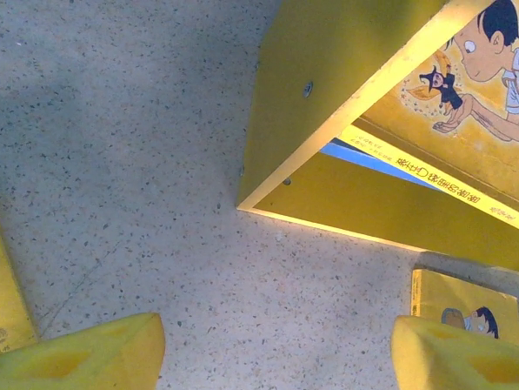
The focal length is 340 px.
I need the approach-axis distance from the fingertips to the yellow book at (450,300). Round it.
22 centimetres
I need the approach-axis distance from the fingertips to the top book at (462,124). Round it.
14 centimetres
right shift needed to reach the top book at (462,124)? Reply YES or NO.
YES
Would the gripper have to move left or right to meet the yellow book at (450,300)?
Right
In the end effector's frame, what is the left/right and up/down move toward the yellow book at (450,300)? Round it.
Right 19 centimetres, down 18 centimetres
